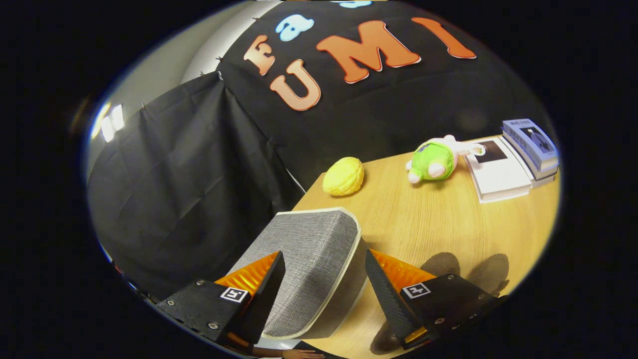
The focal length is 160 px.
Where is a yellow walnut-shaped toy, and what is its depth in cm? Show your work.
Position in the image: (344, 175)
Edges: (324, 177), (364, 177)
Size in the image = 364 − 324 = 40 px
Actual size ≈ 14.8 cm
Distance = focal length × actual size / size in the image = 160 × 14.8 / 40 = 59.2 cm
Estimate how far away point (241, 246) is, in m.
0.879
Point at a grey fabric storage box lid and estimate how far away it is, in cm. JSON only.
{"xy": [314, 259], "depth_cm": 19.4}
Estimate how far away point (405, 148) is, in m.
0.669
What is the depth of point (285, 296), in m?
0.157
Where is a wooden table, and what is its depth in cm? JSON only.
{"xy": [448, 234], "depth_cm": 25.0}
